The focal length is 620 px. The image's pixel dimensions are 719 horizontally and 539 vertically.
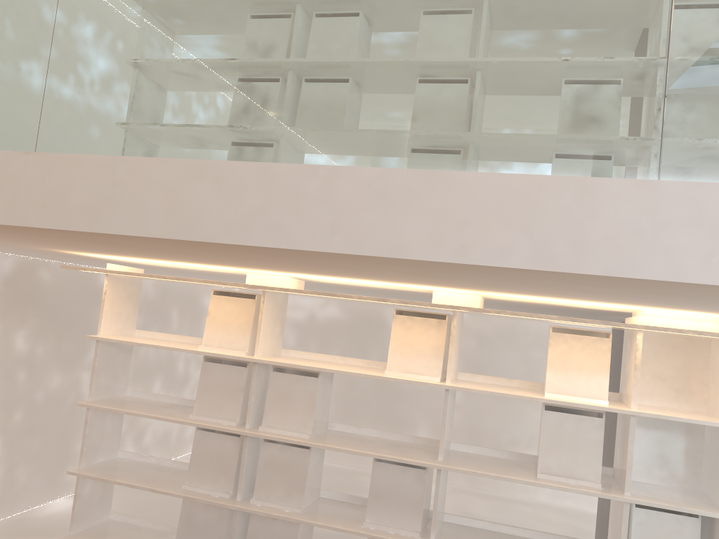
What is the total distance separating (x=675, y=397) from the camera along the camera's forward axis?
268cm

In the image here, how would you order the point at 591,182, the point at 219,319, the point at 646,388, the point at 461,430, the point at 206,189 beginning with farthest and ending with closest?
the point at 461,430, the point at 219,319, the point at 646,388, the point at 206,189, the point at 591,182

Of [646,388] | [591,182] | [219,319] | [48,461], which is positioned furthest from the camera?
[48,461]

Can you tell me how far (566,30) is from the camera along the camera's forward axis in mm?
1570

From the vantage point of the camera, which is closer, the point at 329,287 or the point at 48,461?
the point at 329,287

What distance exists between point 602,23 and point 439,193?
23.4 inches

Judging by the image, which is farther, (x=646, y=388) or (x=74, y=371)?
(x=74, y=371)

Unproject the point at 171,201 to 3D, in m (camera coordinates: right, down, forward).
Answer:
(-0.51, -0.18, 1.69)

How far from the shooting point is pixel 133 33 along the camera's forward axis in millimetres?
1913

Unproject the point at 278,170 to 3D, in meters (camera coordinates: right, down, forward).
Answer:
(-0.21, -0.26, 1.62)

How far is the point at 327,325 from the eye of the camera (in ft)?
23.4

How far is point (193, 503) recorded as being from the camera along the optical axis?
2.97m

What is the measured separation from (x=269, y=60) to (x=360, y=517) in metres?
2.02

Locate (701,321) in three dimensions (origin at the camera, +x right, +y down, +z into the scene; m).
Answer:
(1.33, 0.20, 2.43)

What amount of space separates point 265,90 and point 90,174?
55 centimetres

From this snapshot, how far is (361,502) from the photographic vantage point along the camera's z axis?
9.86 feet

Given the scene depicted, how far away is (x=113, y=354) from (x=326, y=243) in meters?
2.14

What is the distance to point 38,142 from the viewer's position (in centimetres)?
197

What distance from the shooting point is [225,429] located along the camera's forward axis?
9.26 ft

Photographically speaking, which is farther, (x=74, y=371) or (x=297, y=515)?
(x=74, y=371)

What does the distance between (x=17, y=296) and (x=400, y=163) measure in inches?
143

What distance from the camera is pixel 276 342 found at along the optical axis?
10.2 feet

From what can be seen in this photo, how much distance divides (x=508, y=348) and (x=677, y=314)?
4197 millimetres
